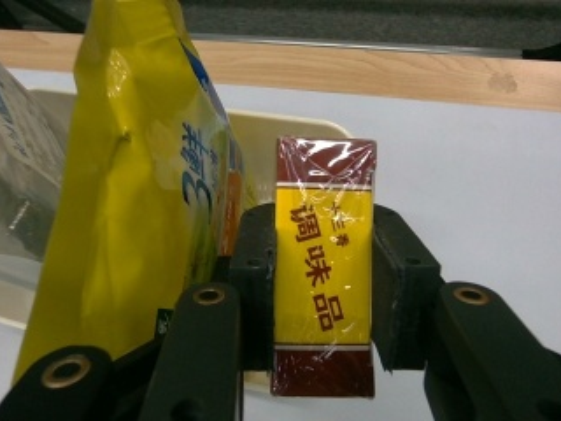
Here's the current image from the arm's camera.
Q1. Which is the more distant of the yellow bag near (141, 192) and the spot at (549, 260)? Tell me briefly.
A1. The spot at (549, 260), by depth.

Q2. Based on this photo, what's the distance between the yellow bag near (141, 192) and the spot at (174, 358)? (Unit: metres) Roughly is fine. Tell me briefly.
A2. 0.04 meters

Q3. Are the camera and the spot at (500, 100) more than 0.8 meters apart?
A3. no

Q4. Of the spot at (319, 95) and the spot at (451, 248), which lies nearer to the camera? Tell me briefly.
A4. Looks like the spot at (451, 248).

Q5. Tell me how far into the scene the spot at (305, 234) sits, measured from the camera. (Unit: metres) Roughly is fine. Tell me briefly.
A5. Maybe 0.09 meters.

Q6. Looking at this photo, what's the depth of the spot at (111, 39)? (Unit: metres) Roughly is fine. Answer in a sentence.
A6. It's roughly 0.09 meters from the lens.

